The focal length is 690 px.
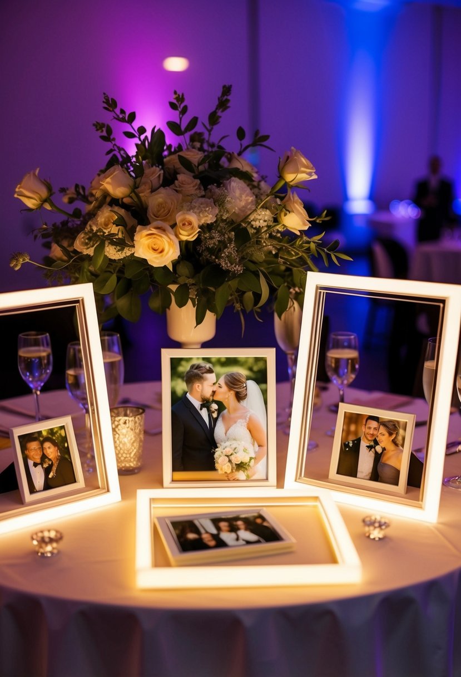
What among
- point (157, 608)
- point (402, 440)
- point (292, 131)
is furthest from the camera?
point (292, 131)

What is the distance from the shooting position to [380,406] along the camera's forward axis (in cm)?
211

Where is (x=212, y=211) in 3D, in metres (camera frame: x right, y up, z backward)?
(-0.04, 0.28, -1.50)

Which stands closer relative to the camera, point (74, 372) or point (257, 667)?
point (257, 667)

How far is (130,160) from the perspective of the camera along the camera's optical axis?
1.68 m

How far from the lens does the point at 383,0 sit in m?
11.6

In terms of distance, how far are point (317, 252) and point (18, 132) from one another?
6937 mm

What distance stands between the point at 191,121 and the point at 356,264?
10.1 meters

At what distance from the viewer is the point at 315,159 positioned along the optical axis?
1156 cm

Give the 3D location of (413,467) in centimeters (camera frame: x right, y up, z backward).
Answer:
(40, -28, -150)

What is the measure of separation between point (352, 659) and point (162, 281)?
849mm

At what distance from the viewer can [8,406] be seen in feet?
7.17

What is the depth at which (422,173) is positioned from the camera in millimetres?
12953

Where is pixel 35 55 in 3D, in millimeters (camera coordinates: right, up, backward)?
(-2194, 3181, -7738)

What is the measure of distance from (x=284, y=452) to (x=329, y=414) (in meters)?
0.38

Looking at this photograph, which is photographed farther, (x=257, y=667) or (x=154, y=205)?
(x=154, y=205)

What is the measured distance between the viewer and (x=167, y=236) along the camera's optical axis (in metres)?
1.41

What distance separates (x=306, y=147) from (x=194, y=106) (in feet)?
8.90

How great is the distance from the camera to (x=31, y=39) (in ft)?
25.3

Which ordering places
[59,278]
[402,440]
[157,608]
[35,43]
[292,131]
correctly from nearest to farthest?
[157,608]
[402,440]
[59,278]
[35,43]
[292,131]

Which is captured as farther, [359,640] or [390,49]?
[390,49]

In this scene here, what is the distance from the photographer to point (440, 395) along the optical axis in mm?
1383

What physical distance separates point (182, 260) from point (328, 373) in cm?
60
